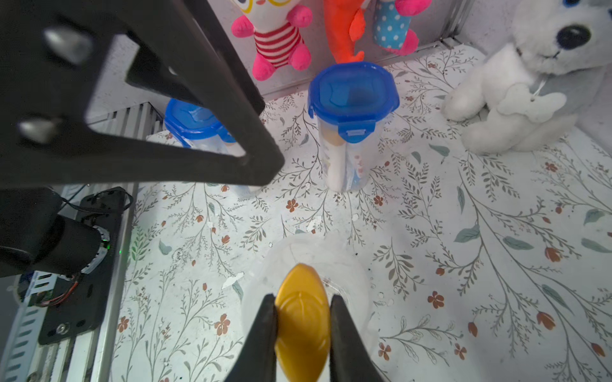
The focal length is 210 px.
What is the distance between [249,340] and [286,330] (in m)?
0.02

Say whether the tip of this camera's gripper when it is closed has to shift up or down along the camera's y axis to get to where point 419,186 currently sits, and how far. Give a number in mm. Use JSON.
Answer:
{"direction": "up", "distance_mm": 52}

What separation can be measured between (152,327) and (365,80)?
1.194 ft

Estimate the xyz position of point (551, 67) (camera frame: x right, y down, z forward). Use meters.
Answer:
(0.249, -0.111, 0.213)

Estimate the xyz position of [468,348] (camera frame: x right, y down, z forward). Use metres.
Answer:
(0.170, 0.156, 0.221)

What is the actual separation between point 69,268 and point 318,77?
384 mm

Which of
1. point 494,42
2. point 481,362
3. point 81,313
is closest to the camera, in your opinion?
point 481,362

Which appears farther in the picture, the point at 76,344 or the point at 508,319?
the point at 76,344

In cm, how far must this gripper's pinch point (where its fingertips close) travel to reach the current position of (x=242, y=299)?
20.4

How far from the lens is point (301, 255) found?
285 mm

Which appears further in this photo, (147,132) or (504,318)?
(147,132)

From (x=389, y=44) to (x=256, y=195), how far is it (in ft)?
1.21

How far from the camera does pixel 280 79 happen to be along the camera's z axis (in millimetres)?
437

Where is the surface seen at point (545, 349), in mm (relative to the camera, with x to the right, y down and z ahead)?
(243, 153, 214)

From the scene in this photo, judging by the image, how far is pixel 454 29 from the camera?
0.51m

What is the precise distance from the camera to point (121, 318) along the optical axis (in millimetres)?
271

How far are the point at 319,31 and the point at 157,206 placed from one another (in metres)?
0.41

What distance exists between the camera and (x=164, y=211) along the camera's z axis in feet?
1.12

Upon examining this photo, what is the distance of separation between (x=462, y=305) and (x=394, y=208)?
124mm

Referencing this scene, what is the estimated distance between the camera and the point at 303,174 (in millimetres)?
347

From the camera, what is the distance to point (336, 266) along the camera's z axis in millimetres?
273

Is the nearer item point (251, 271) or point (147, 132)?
point (251, 271)

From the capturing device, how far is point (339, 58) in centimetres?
41.4

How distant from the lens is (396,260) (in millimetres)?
269

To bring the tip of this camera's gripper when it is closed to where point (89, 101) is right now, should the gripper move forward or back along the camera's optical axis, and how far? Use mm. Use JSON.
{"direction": "back", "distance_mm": 42}

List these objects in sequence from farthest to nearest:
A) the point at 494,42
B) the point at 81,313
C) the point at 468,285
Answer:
1. the point at 494,42
2. the point at 81,313
3. the point at 468,285

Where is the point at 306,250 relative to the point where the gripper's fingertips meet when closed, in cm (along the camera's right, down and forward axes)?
(0.4, 2.9, 19.2)
